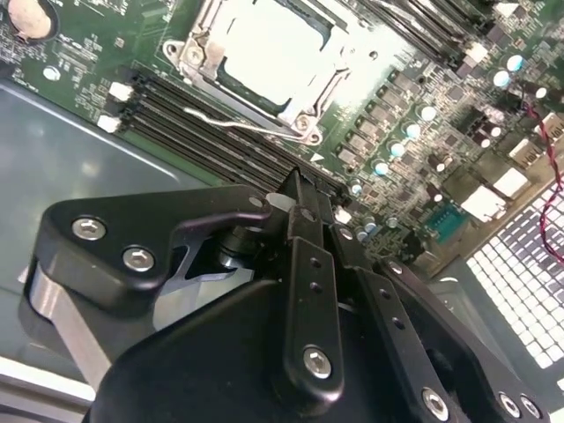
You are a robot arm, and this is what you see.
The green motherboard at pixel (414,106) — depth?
The camera is 21 cm from the green motherboard at pixel (414,106).
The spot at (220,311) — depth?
The camera is 8 cm from the spot at (220,311).
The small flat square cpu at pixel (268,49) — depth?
The camera is 18 cm from the small flat square cpu at pixel (268,49).
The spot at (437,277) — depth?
The camera is 23 cm from the spot at (437,277).
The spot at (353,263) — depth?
The camera is 11 cm from the spot at (353,263).
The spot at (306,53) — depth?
The camera is 18 cm from the spot at (306,53).
